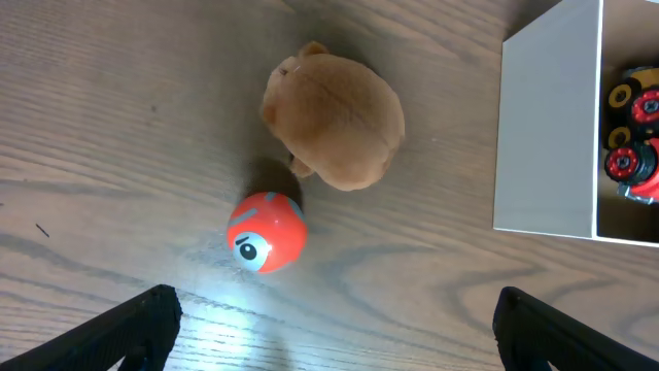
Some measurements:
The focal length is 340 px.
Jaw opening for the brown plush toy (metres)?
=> 0.101 m
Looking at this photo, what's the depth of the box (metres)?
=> 0.227 m
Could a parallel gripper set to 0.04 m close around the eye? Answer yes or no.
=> yes
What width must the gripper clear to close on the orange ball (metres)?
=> 0.053 m
